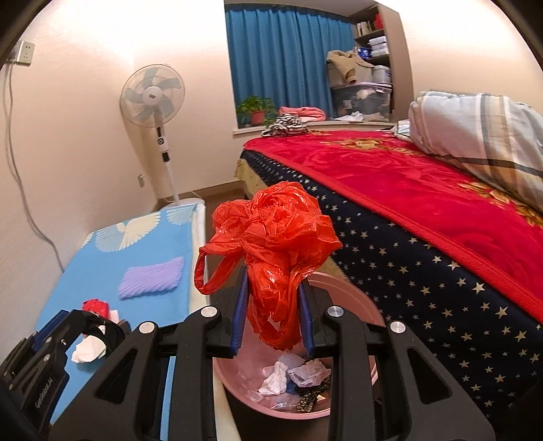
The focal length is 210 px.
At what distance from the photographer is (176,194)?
146.3 centimetres

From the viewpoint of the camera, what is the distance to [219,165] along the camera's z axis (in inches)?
65.35

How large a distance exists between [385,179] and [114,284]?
0.597 meters

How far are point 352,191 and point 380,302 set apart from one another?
0.187m

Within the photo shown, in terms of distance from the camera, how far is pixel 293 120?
100.8cm

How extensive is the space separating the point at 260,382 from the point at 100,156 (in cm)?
110.8

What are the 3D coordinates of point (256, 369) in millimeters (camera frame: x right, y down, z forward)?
(-35, 348, 404)

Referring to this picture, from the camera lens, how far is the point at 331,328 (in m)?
0.071

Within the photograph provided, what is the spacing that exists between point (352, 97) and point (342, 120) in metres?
0.431

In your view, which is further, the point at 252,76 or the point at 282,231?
the point at 252,76

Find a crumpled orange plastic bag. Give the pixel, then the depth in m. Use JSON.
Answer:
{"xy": [275, 244], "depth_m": 0.114}

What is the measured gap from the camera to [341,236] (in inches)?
13.34

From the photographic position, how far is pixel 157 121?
1153 mm

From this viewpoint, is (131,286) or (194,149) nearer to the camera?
(131,286)

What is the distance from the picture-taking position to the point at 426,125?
47.4 cm

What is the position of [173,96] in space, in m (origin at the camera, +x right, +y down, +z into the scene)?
(-0.642, -0.829, 1.079)

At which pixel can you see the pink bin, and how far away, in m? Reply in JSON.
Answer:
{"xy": [346, 295], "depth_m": 0.329}

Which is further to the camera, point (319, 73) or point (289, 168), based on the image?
point (319, 73)

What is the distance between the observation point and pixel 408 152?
1.864 feet
